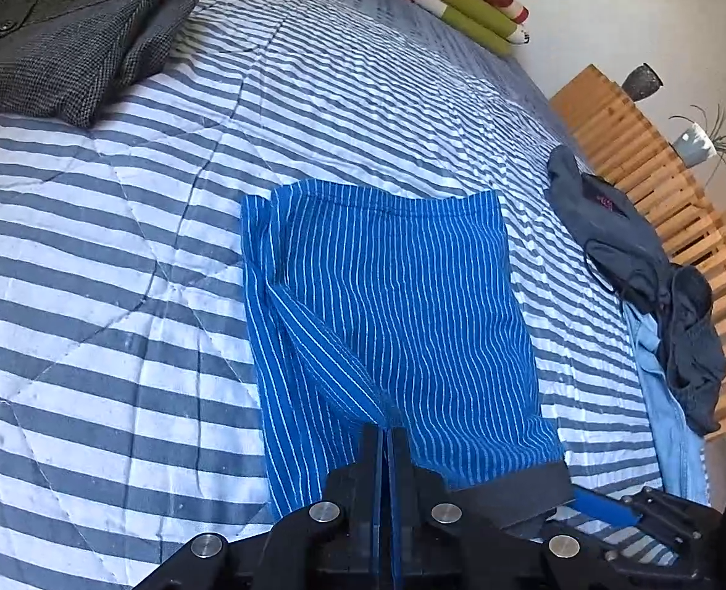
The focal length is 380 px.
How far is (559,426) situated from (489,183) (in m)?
0.285

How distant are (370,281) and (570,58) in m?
2.099

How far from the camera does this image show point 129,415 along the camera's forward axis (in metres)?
0.135

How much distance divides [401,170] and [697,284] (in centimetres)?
58.0

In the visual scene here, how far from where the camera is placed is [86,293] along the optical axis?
148 mm

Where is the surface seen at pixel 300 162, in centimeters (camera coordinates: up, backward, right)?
(9.9, -27.0, -4.7)

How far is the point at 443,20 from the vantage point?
109.8 cm

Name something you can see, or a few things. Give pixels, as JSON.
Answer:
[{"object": "folded grey garment", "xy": [36, 57]}, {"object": "striped bed", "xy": [42, 286]}]

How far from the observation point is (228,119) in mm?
254

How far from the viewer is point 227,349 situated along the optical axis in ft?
0.575

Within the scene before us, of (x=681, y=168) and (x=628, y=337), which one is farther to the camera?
(x=681, y=168)

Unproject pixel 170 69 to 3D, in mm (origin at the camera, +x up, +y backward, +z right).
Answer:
(188, -241, -158)

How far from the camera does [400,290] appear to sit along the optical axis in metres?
0.234

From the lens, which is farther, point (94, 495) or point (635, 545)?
point (635, 545)

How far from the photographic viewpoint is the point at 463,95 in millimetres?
564

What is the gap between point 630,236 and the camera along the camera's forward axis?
20.96 inches

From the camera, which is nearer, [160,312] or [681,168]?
[160,312]

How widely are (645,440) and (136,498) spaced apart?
0.523 m
